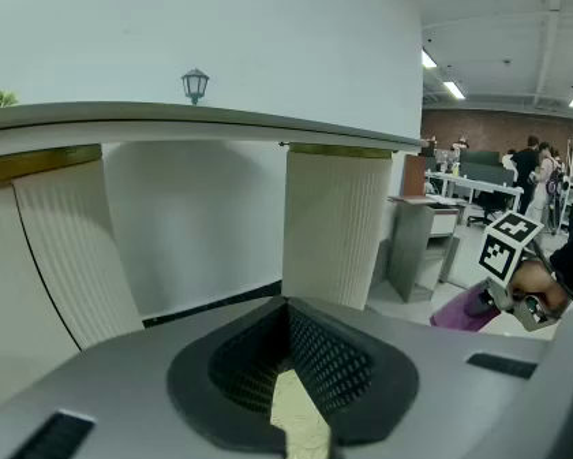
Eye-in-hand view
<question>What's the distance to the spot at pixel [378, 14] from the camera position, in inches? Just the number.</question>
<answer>29.3</answer>
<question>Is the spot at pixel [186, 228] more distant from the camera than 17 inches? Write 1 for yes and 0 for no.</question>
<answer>1</answer>
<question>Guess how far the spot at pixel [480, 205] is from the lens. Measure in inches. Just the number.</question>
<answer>107.1</answer>
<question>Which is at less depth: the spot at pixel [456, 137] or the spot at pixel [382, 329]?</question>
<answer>spot at pixel [382, 329]</answer>
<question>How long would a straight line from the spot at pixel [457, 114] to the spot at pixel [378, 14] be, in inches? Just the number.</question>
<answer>205.3</answer>
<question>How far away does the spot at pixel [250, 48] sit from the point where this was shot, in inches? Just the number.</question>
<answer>21.2</answer>
